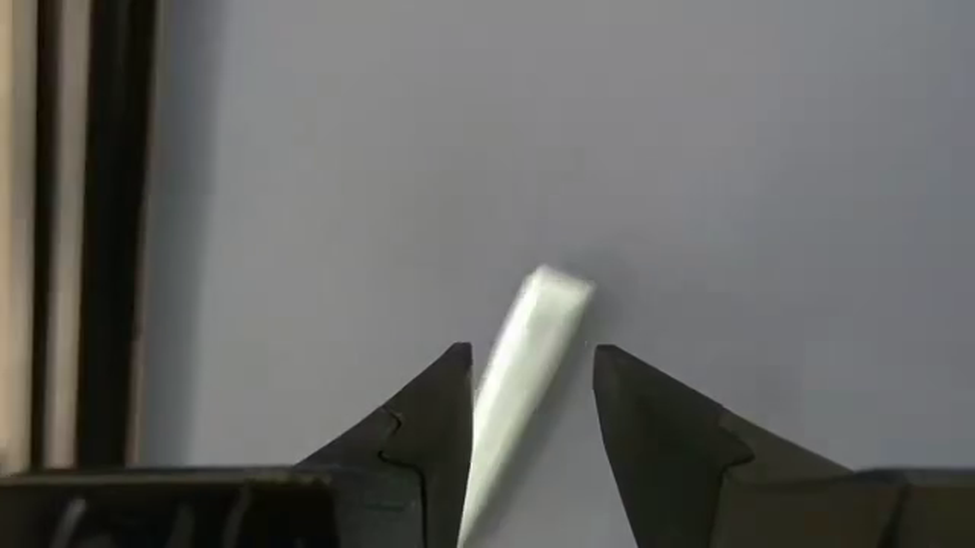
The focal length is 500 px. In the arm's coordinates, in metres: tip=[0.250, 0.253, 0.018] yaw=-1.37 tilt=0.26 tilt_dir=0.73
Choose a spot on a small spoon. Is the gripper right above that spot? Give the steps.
Small spoon: at (518, 366)
Where the gripper would land: (540, 344)
Error right in the picture ≈ -0.006 m
Error up in the picture ≈ -0.006 m
Picture right, in the arm's axes = (cos(yaw), sin(yaw)) = (cos(-1.37), sin(-1.37)) = (0.199, -0.980)
Picture up, in the arm's axes = (-sin(yaw), cos(yaw)) = (0.980, 0.199)
Move = error right × picture right + error up × picture up = -0.006 × (0.199, -0.980) + (-0.006) × (0.980, 0.199) = (-0.007, 0.005) m
New position = tip + move = (0.250, 0.253) + (-0.007, 0.005) = (0.243, 0.258) m
Distance to move = √((-0.007)² + 0.005²) = 0.009 m
Lined up (within 0.02 m)? 0.009 < 0.02, so yes
